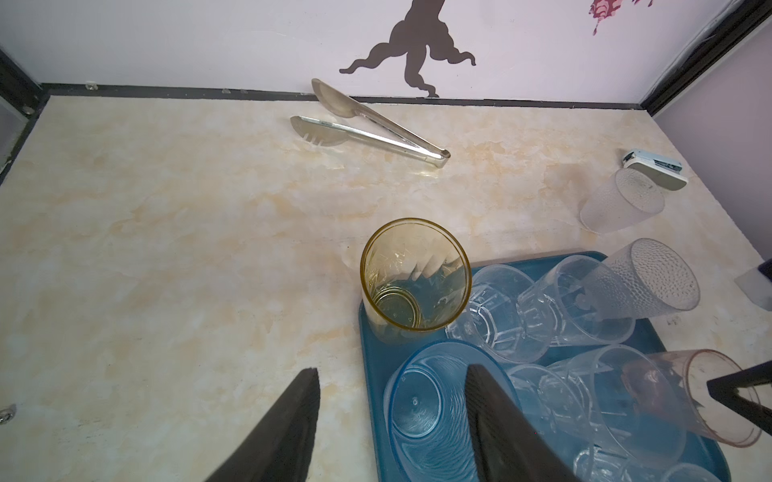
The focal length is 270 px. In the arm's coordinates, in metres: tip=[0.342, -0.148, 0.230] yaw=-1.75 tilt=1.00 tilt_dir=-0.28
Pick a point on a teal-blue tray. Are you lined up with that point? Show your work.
Teal-blue tray: pixel (368, 362)
Where the gripper would land, going straight down: (357, 393)
Error right in the picture ≈ 0.009 m
Error up in the picture ≈ 0.027 m
Picture right, in the arm's axes = (cos(yaw), sin(yaw)) = (cos(-1.75), sin(-1.75)) = (-0.178, -0.984)
Picture up, in the arm's axes = (-sin(yaw), cos(yaw)) = (0.984, -0.178)
Move = error right · picture right + error up · picture up = 0.009 · (-0.178, -0.984) + 0.027 · (0.984, -0.178) = (0.025, -0.014) m
New position = tip + move = (0.342, -0.148) + (0.025, -0.014) = (0.367, -0.162) m
Distance to move = √(0.025² + (-0.014)²) = 0.029 m
Lined up (within 0.02 m)? 0.029 ≥ 0.02, so no
